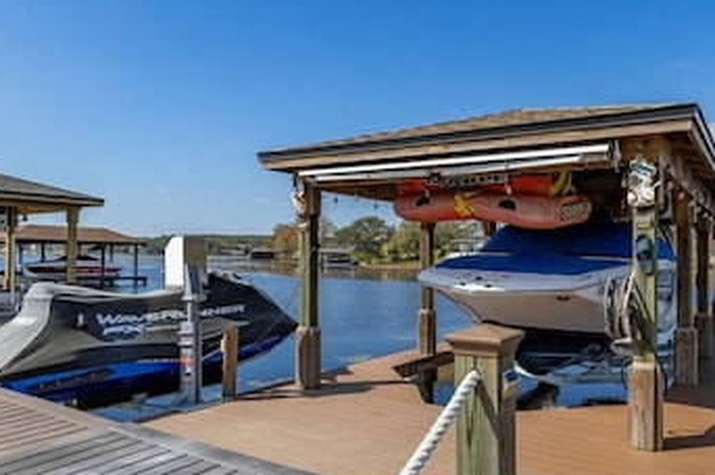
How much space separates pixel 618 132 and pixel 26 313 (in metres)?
7.38

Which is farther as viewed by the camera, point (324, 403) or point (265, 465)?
point (324, 403)

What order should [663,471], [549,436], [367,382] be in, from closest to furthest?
[663,471] < [549,436] < [367,382]

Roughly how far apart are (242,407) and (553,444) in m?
3.37

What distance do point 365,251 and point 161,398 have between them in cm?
6990

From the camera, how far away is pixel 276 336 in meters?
11.0

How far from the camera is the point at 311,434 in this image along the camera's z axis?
5.34m

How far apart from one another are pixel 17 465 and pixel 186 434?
319cm

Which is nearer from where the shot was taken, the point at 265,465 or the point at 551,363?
the point at 265,465

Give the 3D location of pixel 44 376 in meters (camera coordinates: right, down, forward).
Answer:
(-3.75, 1.71, 7.41)

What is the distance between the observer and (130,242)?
26352 millimetres

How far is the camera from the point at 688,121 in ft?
14.2

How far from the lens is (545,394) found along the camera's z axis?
8.34 metres

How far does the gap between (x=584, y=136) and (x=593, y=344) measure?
405cm

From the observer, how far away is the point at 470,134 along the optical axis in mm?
5506

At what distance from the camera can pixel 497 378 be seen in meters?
1.84

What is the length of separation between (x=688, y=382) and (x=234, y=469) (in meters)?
6.68

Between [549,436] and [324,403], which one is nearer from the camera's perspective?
[549,436]

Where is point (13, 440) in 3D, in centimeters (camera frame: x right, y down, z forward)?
(-161, 98, 289)

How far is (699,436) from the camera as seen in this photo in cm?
481

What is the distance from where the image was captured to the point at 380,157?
20.6 ft

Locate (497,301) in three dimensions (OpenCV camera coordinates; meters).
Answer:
(1.86, 0.84, 7.32)

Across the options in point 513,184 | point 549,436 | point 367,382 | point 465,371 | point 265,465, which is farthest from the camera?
point 367,382
